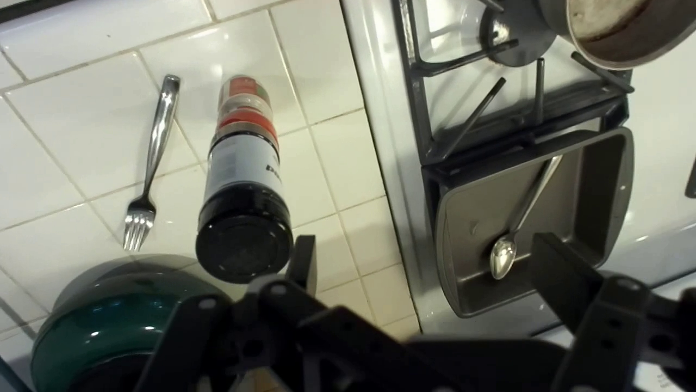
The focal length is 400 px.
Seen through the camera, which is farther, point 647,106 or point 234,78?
point 647,106

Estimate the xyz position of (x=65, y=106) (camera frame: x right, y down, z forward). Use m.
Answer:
(-0.238, -0.077, 0.334)

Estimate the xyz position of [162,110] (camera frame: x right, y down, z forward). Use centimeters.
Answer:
(-16.4, -7.7, 34.9)

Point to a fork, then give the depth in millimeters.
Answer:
(155,147), 362 millimeters

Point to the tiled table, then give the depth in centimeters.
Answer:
(66, 136), 34.7 centimeters

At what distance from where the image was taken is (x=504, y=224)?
1.692 ft

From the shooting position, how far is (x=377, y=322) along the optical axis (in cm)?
56.9

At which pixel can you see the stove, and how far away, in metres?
(397, 164), 0.445 metres

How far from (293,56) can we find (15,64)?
8.48 inches

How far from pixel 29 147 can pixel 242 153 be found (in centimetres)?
24.8

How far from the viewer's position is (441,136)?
0.455 meters

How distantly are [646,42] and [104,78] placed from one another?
483mm

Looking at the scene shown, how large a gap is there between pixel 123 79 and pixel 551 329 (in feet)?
2.310

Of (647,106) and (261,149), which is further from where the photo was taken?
(647,106)

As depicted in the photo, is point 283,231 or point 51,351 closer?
point 283,231

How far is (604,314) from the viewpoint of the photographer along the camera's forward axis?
9.4 centimetres

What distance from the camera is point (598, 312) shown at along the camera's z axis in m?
0.095

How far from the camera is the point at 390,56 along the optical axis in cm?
38.0

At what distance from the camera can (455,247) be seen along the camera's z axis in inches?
20.26

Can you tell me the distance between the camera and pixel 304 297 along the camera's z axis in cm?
11.1
